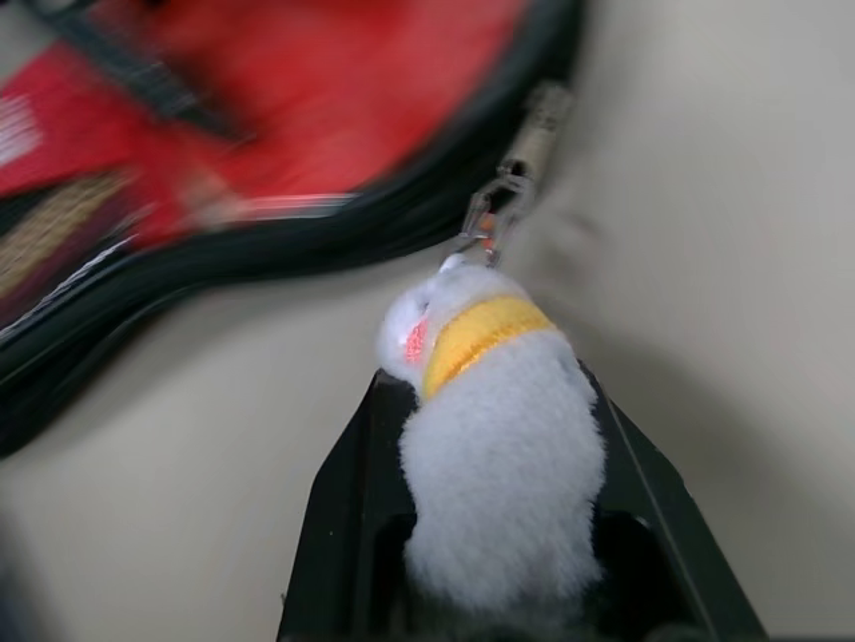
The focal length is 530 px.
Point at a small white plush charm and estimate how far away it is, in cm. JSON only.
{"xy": [502, 455], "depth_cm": 5.9}
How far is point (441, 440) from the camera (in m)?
0.062
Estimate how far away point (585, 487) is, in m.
0.060
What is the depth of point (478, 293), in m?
0.076
